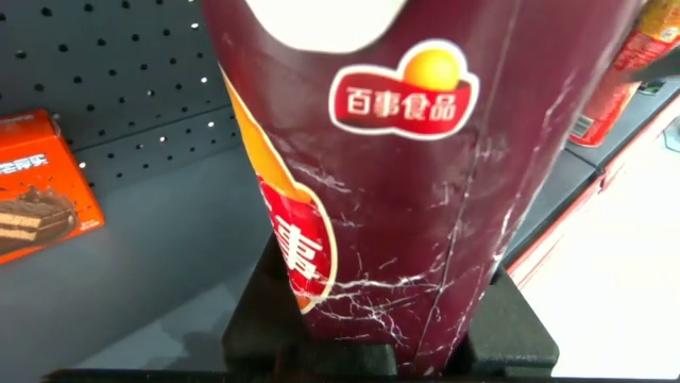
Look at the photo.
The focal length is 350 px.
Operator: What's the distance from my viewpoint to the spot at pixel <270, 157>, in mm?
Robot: 46
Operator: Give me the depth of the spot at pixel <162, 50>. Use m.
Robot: 0.288
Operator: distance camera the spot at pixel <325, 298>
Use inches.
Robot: 2.4
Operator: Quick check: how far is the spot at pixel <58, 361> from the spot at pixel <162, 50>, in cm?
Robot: 23.9
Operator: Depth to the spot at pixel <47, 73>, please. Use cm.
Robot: 24.5
